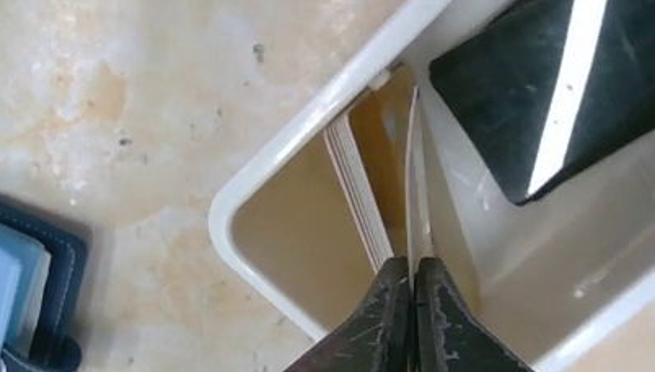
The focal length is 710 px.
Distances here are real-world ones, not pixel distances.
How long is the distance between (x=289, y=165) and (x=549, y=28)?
0.288ft

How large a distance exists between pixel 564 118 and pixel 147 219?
153 millimetres

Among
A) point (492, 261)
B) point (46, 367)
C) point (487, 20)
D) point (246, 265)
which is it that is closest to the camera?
point (246, 265)

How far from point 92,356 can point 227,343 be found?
2.25 inches

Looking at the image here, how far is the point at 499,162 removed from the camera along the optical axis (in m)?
0.22

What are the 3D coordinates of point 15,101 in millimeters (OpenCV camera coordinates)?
(-107, -30, 263)

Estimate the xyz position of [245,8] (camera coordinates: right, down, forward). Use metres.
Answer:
(-0.026, -0.057, 0.233)

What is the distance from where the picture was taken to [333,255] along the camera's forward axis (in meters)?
0.20

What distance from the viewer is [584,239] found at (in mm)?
213

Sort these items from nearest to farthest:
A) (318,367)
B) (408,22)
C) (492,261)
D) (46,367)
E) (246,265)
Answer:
(318,367), (408,22), (246,265), (492,261), (46,367)

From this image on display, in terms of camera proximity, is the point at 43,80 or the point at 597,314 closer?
the point at 597,314

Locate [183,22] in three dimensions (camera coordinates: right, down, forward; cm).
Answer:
(-4.6, -5.4, 23.9)

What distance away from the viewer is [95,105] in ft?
0.84

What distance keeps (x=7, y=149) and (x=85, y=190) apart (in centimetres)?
3.1

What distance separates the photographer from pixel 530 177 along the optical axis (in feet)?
0.72

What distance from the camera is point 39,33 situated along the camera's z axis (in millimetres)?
252

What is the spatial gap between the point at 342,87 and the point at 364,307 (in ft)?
0.23

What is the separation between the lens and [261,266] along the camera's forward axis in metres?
0.19

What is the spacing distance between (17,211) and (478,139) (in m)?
0.17

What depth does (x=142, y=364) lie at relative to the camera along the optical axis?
0.29 metres

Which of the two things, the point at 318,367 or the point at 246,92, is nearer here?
the point at 318,367

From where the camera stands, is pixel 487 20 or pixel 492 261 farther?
pixel 492 261

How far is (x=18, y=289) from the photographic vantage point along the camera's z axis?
0.875ft
